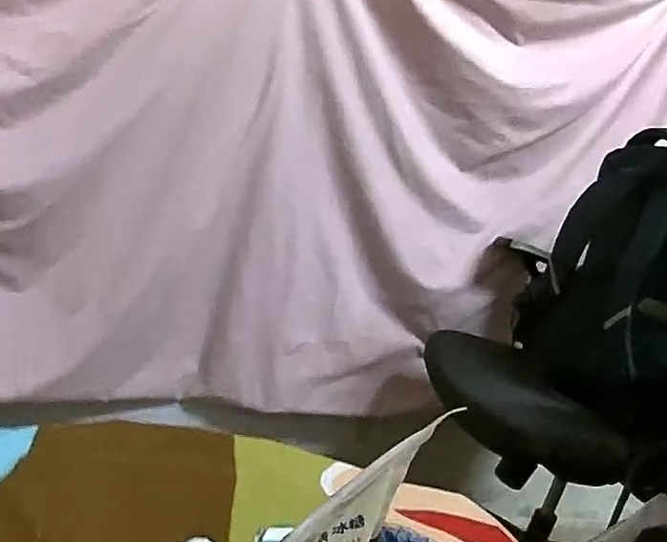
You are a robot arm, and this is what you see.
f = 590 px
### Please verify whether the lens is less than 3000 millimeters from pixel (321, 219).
Yes.

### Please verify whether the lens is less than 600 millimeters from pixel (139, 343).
No.

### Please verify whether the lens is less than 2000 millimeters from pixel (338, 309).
Yes.

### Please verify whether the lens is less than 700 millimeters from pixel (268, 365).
No.

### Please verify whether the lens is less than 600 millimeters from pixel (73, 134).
No.

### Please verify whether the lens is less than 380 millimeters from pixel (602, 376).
No.

